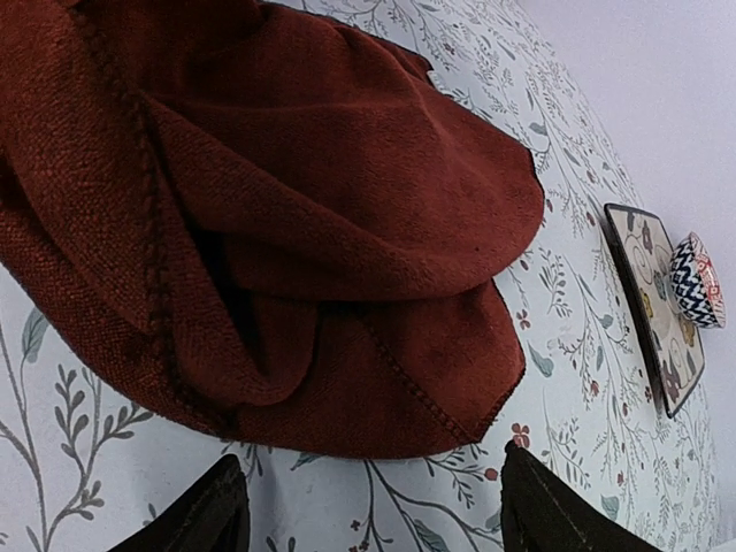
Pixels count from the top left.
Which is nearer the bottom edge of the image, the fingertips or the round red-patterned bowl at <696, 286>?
the fingertips
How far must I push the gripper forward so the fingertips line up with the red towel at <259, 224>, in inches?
1.2in
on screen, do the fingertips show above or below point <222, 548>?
above
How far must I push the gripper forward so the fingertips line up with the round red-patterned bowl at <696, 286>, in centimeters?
20.7cm
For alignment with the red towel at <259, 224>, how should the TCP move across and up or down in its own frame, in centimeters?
left 2.9cm; up 5.7cm
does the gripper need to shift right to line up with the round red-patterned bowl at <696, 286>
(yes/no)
yes
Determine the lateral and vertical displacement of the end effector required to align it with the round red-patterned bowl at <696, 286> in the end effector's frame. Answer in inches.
right 13.2in; down 2.2in
